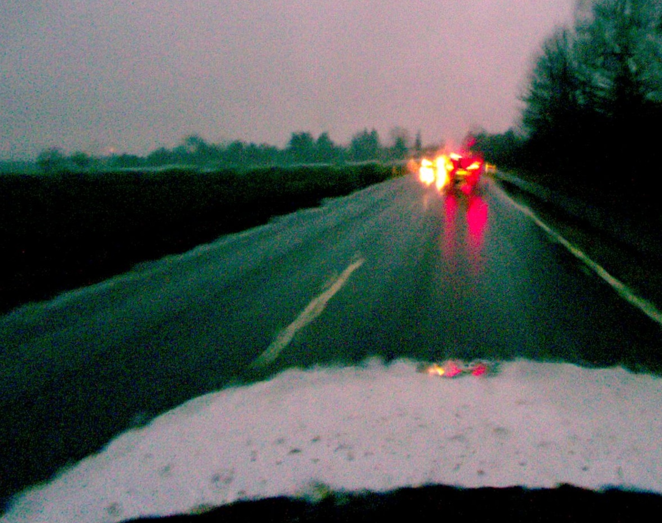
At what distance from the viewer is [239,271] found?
8.36 meters

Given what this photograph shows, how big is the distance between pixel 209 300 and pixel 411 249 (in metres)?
3.49

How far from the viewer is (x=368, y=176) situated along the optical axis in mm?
61288

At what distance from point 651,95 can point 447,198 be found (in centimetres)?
925

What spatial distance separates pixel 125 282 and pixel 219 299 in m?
2.47

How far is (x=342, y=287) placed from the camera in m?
7.03

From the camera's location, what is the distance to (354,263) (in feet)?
26.6

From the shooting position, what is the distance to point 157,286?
7.93 metres

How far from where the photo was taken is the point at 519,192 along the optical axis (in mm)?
22913

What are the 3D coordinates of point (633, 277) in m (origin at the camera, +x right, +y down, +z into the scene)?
(3.95, 0.28, 6.72)

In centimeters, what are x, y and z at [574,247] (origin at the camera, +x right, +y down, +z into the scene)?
(395, -14, 843)

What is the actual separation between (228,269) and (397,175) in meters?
42.7

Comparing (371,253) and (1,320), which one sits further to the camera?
(371,253)

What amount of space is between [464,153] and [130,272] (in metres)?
16.4

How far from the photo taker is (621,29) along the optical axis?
18.7 metres

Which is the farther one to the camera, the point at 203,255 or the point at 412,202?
the point at 412,202

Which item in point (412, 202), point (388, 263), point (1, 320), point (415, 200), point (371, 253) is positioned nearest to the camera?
point (1, 320)

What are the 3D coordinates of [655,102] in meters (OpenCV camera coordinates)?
(12.52, -5.84, 18.61)

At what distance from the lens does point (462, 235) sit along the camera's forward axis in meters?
23.0

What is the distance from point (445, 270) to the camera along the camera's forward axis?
7239 mm

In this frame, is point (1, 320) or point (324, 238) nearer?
point (1, 320)

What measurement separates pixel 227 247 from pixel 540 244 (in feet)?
19.2

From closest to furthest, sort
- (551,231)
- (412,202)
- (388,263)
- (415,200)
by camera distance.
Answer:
(388,263) → (551,231) → (412,202) → (415,200)
